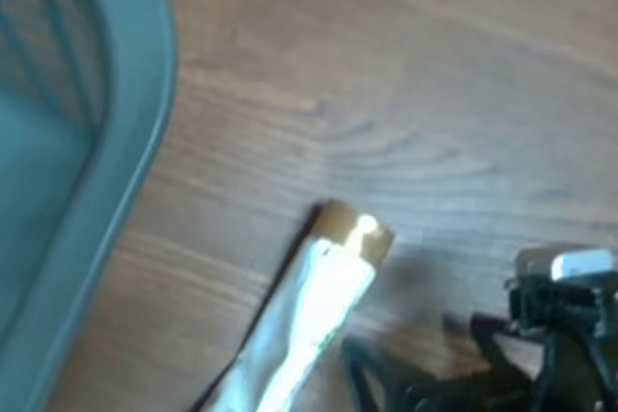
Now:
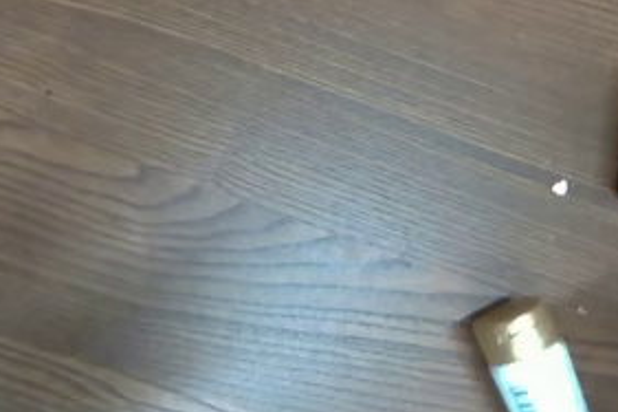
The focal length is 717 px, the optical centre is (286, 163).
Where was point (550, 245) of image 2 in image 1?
out of view
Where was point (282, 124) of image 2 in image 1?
[447, 63]
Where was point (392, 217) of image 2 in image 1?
[554, 150]
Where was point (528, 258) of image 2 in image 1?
out of view
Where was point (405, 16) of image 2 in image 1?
out of view
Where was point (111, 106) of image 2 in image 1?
[289, 47]
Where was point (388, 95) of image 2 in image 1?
[547, 35]
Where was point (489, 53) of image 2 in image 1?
out of view
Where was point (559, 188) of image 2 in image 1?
out of view
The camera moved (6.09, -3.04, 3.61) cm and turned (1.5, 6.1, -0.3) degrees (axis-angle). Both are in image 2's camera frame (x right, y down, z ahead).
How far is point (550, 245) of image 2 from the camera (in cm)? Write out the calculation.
Match in image 1: out of view, so can't triangulate
Estimated depth: about 49.2 cm
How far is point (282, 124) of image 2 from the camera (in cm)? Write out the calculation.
Match in image 1: (447, 63)
Lens distortion: small
Without the rotation = (447, 63) rotated by (-1.5, -6.1, 0.3) degrees = (368, 84)
Disparity in x = 368 - 282 = 86 px
Pixels from centre = 368 - 286 = 82 px
Depth = (focal length * move right - pixels from centre * move ahead) / disparity = (717 * 6.09 - 82 * 3.61) / 86 = (4366.53 - 296.02) / 86 = 4070.51 / 86 = 47.3 cm
